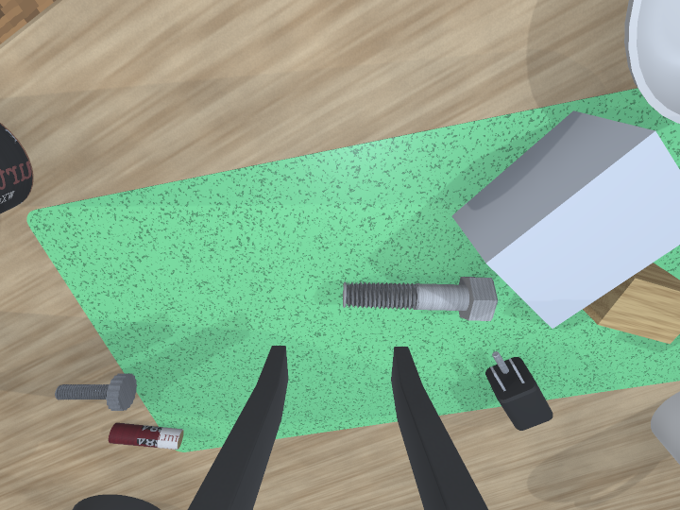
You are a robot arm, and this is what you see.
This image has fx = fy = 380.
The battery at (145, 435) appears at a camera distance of 28.0cm.
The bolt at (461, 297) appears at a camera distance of 21.6cm.
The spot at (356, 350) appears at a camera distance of 25.9cm.
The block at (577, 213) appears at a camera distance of 15.4cm.
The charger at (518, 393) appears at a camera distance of 24.1cm.
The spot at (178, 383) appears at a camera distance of 27.1cm.
